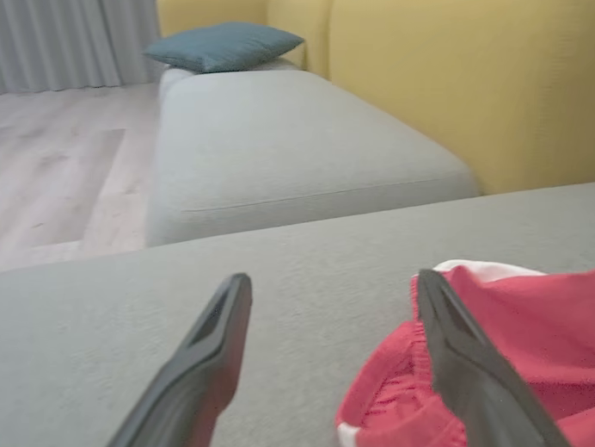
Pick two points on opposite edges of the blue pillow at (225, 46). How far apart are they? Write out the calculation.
Physical span ≈ 62.9 cm
Edge pixels: (148, 55), (302, 38)
Span in pixels = √((302 − 148)² + (55 − 38)²) = 155 px
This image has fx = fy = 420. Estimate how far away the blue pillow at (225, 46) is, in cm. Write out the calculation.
Depth = focal length × physical span ÷ span in pixels = 420 × 62.9 ÷ 155 = 170.4 cm
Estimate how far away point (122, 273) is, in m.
0.399
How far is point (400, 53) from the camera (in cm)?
102.7
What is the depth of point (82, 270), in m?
0.407
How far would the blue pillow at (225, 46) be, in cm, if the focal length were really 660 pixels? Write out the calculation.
Depth = focal length × physical span ÷ span in pixels = 660 × 62.9 ÷ 155 = 267.8 cm
